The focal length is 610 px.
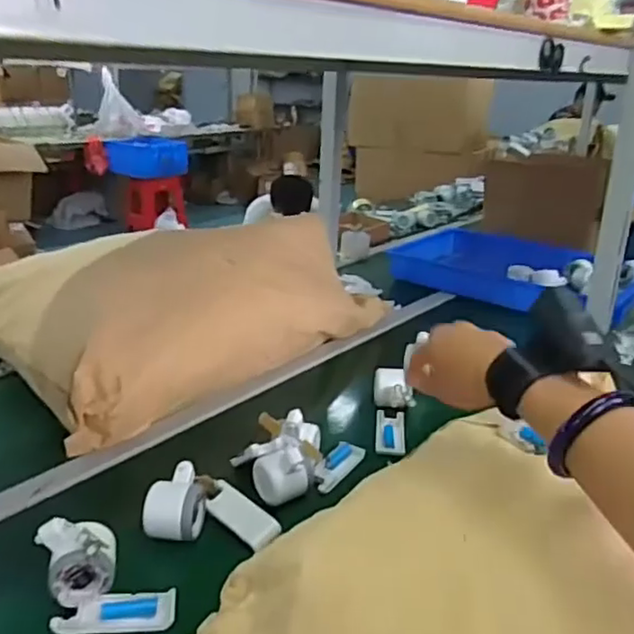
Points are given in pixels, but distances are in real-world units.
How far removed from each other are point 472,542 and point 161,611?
317 mm

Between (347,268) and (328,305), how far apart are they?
53.7cm

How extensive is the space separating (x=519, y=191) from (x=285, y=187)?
0.955m

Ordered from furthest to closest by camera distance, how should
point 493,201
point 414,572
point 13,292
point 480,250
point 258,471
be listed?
point 493,201 → point 480,250 → point 13,292 → point 258,471 → point 414,572

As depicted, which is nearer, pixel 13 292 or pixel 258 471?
pixel 258 471

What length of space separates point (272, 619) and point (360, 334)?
28.88 inches

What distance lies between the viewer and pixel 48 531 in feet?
1.883

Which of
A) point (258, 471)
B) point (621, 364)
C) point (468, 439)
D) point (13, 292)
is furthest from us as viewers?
point (621, 364)

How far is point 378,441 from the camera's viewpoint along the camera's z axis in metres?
0.867

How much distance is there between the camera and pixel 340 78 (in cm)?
139.4

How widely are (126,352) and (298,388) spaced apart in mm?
345

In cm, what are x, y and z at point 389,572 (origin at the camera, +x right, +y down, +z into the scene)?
(5.1, 17.9, 44.0)

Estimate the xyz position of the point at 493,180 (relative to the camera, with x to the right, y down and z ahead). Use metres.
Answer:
(0.544, -0.423, 1.882)

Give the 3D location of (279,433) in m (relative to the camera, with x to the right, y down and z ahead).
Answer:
(-0.045, 0.138, 0.741)

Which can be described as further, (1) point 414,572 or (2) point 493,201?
(2) point 493,201

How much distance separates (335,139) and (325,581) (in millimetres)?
1187

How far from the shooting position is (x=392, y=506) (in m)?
0.480

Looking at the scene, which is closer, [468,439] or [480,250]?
[468,439]

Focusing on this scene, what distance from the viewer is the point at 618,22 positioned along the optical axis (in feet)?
2.940

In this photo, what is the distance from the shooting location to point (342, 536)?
1.549 ft

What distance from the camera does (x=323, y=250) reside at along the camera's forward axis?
3.953ft

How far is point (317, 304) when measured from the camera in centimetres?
111.0

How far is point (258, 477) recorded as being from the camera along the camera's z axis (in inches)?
28.77
